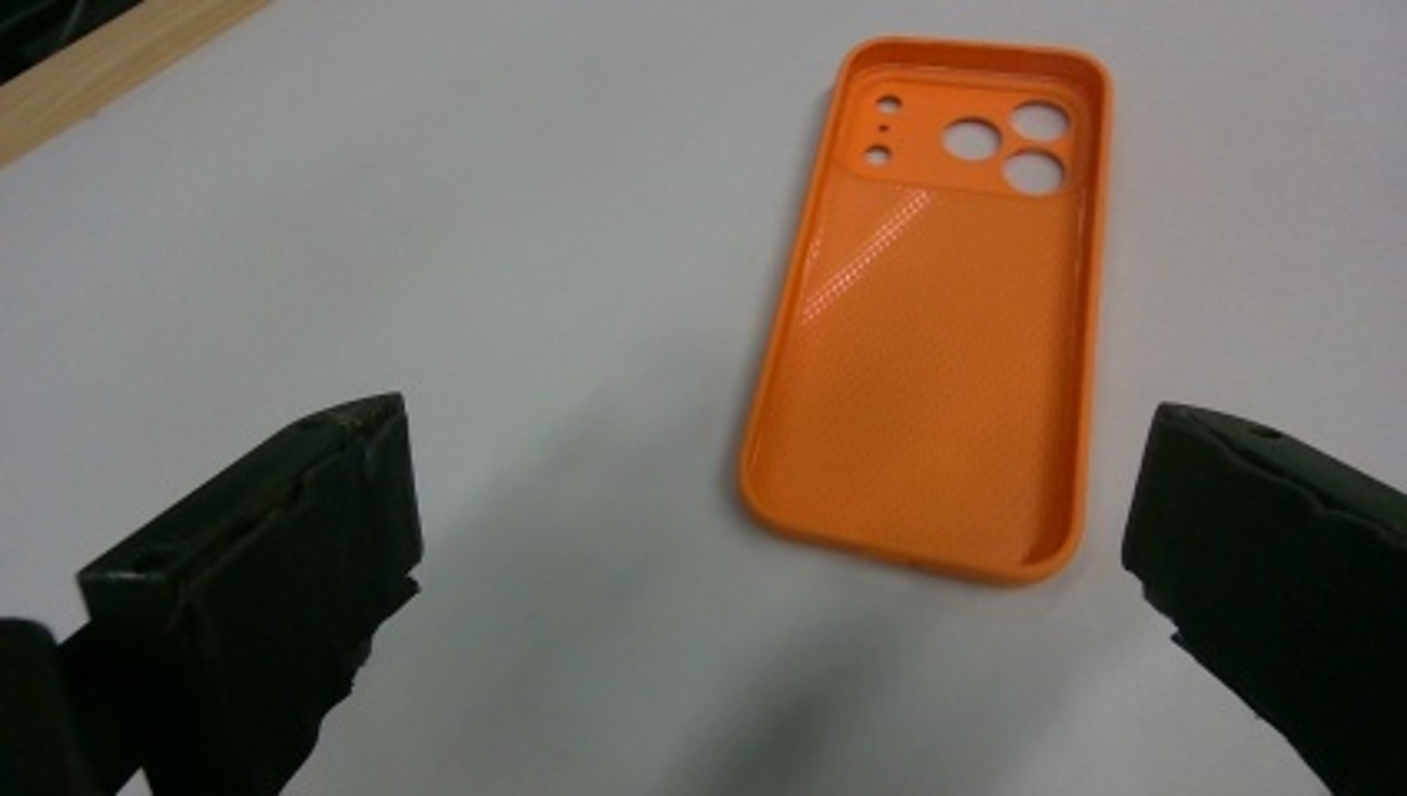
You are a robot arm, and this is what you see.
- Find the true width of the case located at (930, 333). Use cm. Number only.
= 7.7
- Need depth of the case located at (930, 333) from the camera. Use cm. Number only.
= 18.4
